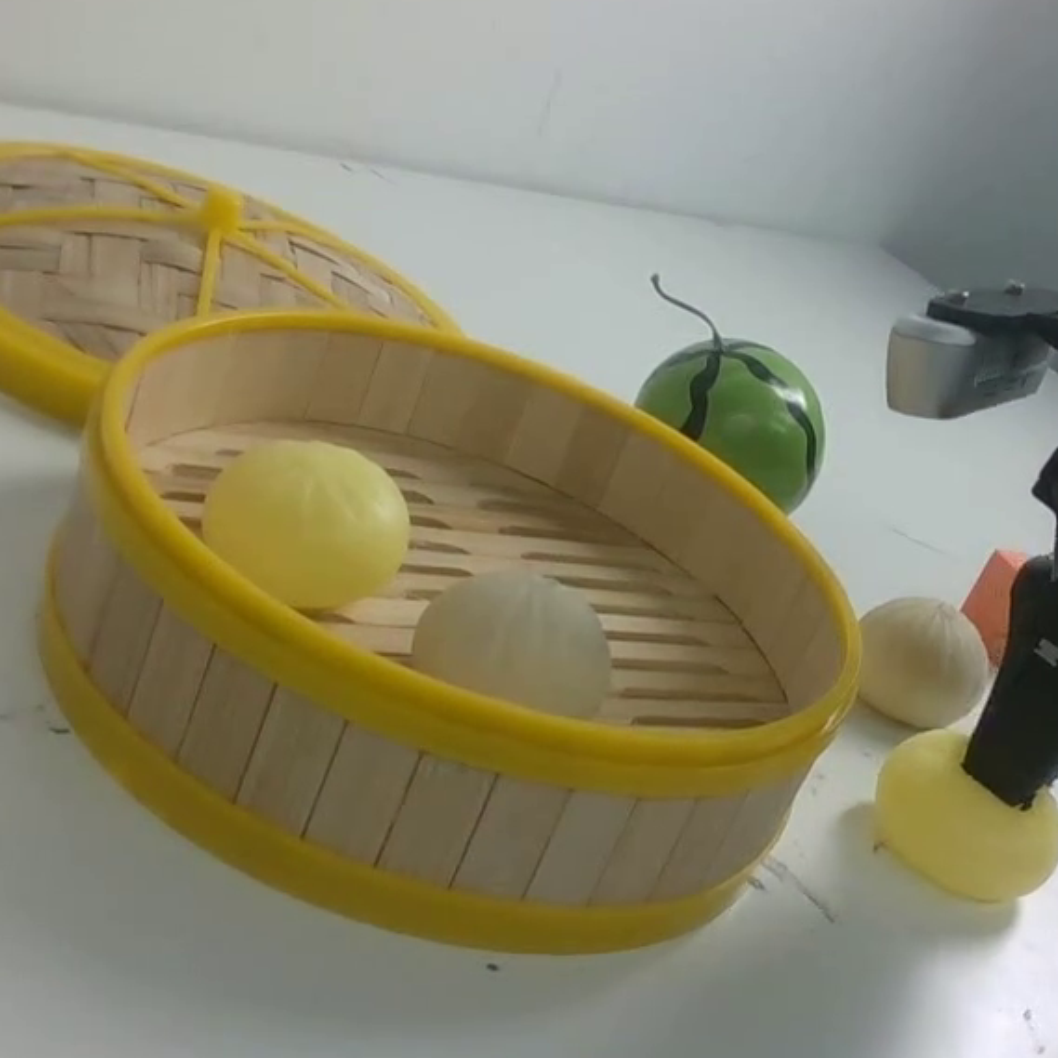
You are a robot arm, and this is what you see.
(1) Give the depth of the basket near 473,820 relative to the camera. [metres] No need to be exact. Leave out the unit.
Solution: 0.39
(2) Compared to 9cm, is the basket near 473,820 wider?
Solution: yes
